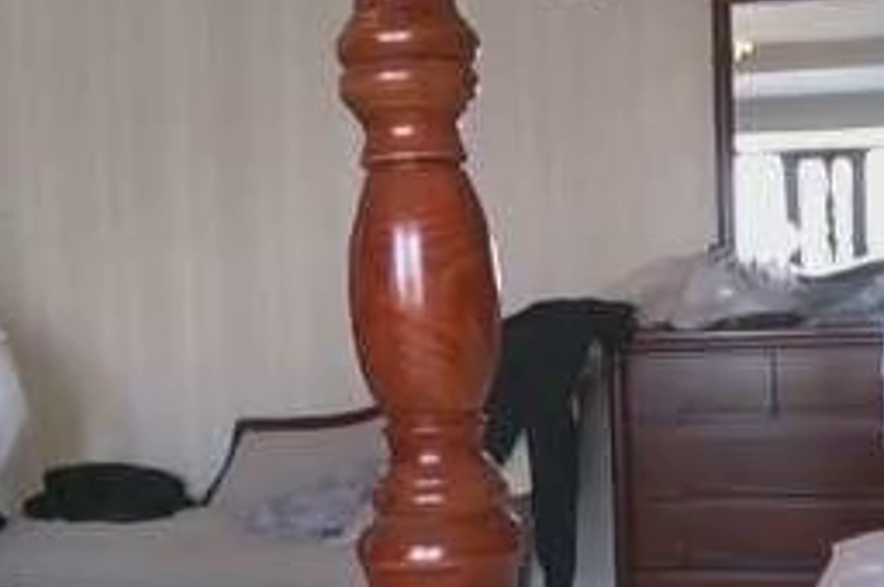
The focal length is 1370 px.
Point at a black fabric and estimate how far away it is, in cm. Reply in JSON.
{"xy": [105, 492], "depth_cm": 388.8}
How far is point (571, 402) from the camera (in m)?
3.015
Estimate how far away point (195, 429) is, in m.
4.092
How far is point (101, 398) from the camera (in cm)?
414.7
